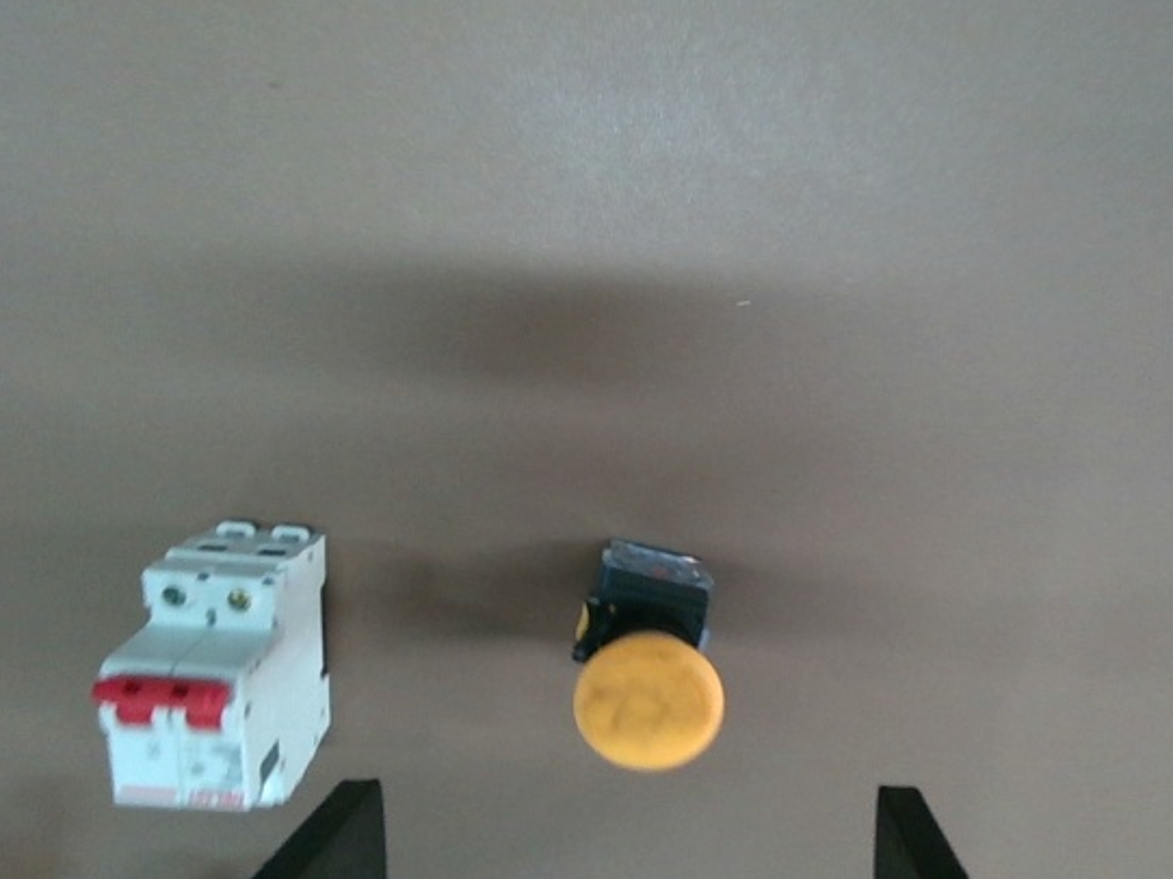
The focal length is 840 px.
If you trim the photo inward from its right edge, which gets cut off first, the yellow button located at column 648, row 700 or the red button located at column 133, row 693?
The yellow button.
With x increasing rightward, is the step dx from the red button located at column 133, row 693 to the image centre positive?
Yes.
